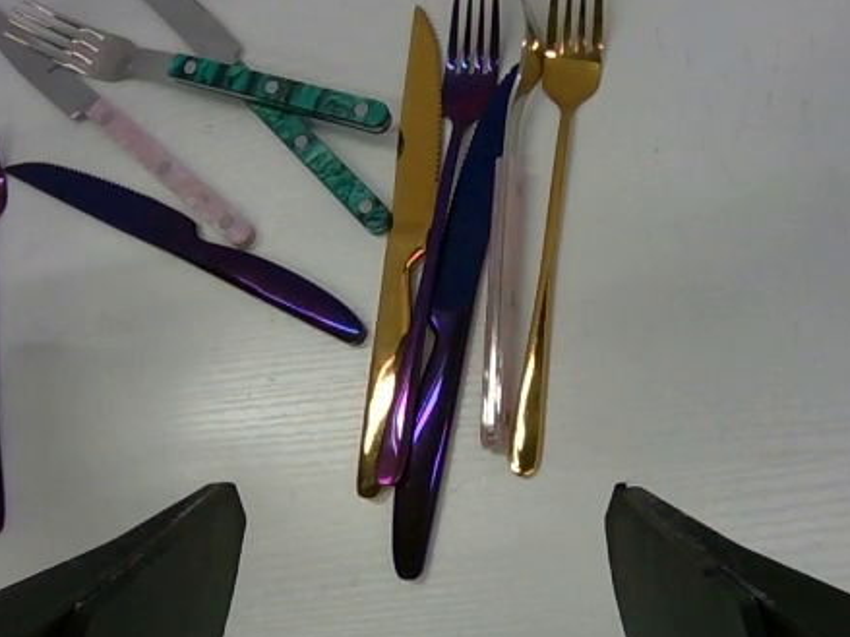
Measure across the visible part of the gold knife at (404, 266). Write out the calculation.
Physical size ~ 20.0 cm
Edges: (376, 494), (434, 31)
Apparent size = sqrt((434 - 376)**2 + (494 - 31)**2) = 467 px
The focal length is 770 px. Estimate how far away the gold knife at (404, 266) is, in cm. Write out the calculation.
Depth = focal length * physical size / apparent size = 770 * 20.0 / 467 = 33.0 cm
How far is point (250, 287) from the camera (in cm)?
32.3
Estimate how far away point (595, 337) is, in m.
0.29
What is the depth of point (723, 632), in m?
0.09
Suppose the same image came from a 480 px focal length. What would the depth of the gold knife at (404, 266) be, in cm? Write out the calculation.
Depth = focal length * physical size / apparent size = 480 * 20.0 / 467 = 20.6 cm
